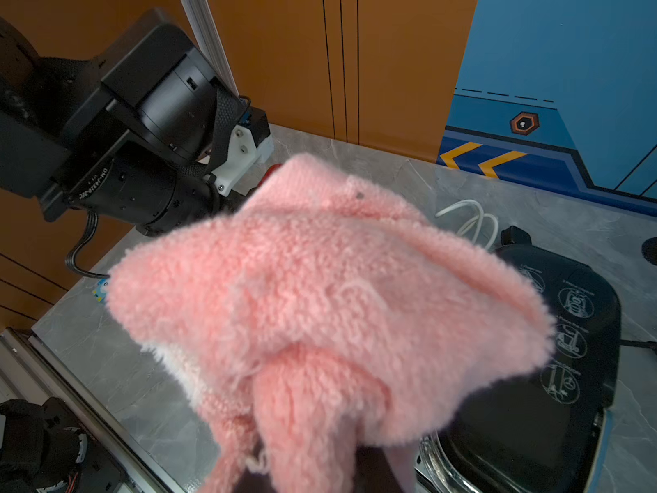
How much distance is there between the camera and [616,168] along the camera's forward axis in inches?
20.78

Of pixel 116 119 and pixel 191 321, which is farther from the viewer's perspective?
pixel 116 119

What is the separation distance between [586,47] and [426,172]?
0.984ft

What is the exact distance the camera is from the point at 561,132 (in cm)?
52.5

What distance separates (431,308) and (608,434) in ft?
0.675

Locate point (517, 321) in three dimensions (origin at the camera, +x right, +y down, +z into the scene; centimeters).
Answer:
(4.8, 1.8, 7.2)

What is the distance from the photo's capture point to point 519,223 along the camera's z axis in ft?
1.806

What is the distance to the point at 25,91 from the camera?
0.417ft

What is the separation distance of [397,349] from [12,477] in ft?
1.693

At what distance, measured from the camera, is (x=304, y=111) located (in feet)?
2.500

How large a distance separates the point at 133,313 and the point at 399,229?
2.95 inches

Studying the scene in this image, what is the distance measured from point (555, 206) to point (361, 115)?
45.2 cm

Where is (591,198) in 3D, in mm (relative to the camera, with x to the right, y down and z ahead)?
(538, -92, 587)

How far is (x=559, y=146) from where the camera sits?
21.45 inches

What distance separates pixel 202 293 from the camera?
0.210 feet

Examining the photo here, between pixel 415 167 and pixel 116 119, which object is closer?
pixel 116 119

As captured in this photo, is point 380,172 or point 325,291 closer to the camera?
point 325,291

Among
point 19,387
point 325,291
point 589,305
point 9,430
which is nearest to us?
point 325,291

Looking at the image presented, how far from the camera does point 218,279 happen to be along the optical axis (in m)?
0.063

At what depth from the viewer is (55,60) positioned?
0.504 feet

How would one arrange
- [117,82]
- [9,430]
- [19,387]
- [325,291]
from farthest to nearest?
[19,387] > [9,430] > [117,82] > [325,291]

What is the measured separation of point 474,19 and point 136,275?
60.4 centimetres

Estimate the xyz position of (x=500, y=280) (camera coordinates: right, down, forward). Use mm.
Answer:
(48, 9, 81)
